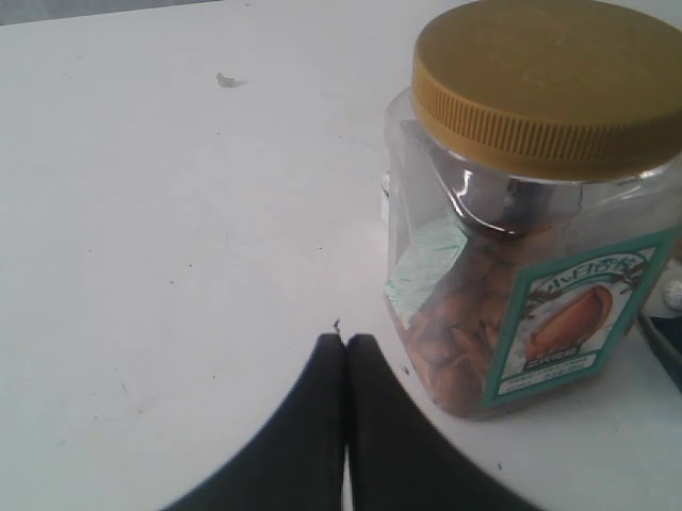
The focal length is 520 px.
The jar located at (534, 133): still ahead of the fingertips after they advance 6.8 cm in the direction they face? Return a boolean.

false

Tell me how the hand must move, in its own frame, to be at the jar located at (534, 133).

right: 0.049 m, up: 0.047 m and forward: 0.038 m

